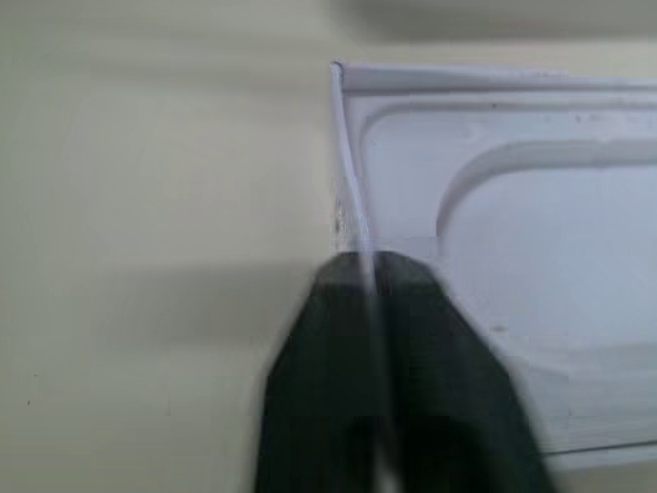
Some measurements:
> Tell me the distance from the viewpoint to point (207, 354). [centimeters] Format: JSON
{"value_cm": 10.6}
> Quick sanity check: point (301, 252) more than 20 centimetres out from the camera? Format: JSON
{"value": false}
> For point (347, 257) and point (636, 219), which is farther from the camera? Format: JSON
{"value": "point (636, 219)"}
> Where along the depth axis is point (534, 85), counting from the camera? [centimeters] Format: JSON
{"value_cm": 12.5}
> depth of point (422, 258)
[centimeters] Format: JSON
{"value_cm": 10.6}
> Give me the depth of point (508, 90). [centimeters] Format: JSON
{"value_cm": 12.5}
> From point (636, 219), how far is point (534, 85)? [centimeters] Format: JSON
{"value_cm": 4.2}
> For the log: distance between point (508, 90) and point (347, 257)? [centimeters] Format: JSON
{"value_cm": 6.9}
